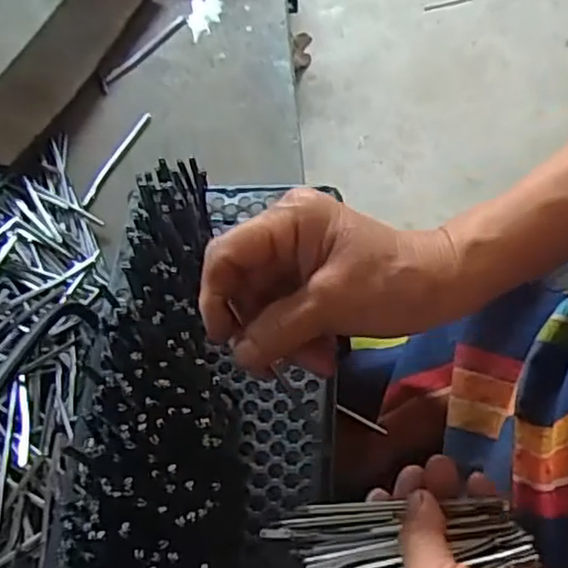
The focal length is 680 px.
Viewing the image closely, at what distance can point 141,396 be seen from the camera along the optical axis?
13.81 inches

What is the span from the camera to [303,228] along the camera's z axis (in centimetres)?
30.4

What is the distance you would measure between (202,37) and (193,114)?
98 mm

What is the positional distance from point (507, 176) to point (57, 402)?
953 millimetres

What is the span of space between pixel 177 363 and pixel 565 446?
0.695ft

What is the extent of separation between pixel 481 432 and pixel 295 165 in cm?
27.7

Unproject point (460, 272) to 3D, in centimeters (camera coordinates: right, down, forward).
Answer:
(8.1, -0.5, 30.9)

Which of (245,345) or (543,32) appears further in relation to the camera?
(543,32)

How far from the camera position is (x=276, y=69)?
625 millimetres

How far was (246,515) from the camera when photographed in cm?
36.6

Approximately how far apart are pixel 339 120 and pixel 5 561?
1004 millimetres

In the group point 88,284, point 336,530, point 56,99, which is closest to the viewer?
point 336,530

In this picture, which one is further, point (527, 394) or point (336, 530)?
point (527, 394)

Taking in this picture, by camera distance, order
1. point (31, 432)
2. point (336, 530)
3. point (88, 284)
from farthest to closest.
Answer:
point (88, 284) > point (31, 432) > point (336, 530)

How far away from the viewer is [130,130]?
0.612 meters

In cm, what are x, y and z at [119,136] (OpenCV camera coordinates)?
(-14.5, -13.2, 61.2)

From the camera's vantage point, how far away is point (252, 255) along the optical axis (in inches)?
12.21

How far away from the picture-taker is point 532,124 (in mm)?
1235

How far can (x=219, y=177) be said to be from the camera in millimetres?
581

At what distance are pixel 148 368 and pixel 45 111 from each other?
1.125 feet

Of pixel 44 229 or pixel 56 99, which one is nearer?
pixel 44 229

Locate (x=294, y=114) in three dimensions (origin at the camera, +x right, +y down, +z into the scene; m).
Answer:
(0.010, -0.149, 0.598)

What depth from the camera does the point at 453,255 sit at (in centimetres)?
30.7
